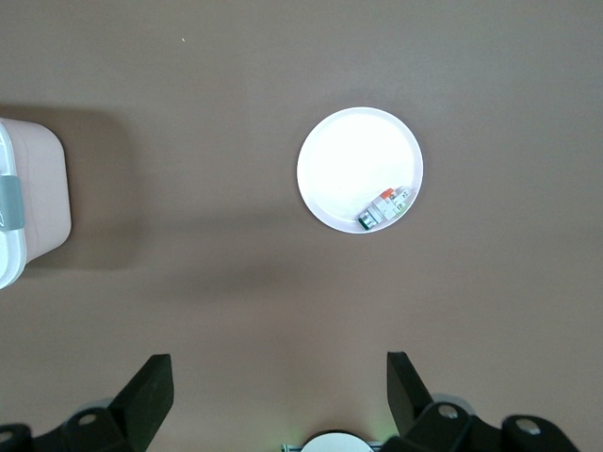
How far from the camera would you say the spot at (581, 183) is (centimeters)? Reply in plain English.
Seen from the camera, the spot at (581, 183) lies at a depth of 54.3 cm.

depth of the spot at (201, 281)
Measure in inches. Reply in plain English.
The camera sees the spot at (201, 281) at a depth of 23.6 in.

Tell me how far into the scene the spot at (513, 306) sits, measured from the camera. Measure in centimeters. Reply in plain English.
From where the picture was taken, the spot at (513, 306) is about 58.9 cm away.

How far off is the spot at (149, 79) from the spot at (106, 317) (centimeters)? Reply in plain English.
The distance of the spot at (106, 317) from the spot at (149, 79) is about 39.9 cm.

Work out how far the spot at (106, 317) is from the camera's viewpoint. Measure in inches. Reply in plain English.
The depth of the spot at (106, 317) is 24.4 in.

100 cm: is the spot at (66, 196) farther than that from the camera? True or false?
False

